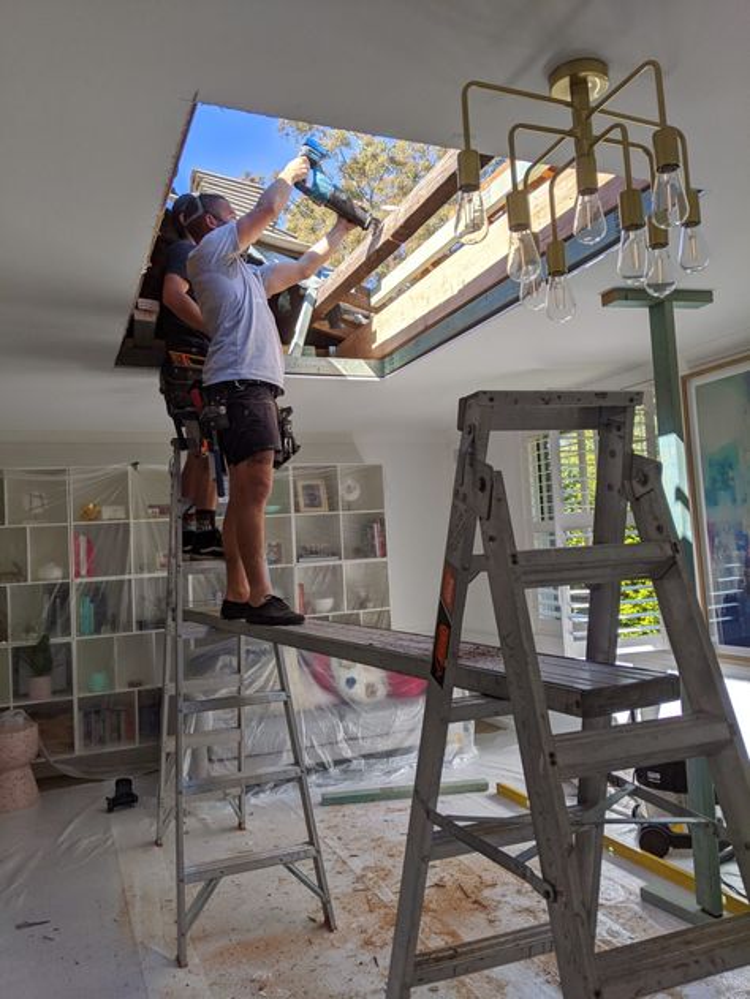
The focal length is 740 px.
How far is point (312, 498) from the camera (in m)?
5.602
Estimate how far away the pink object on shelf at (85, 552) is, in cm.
503.5
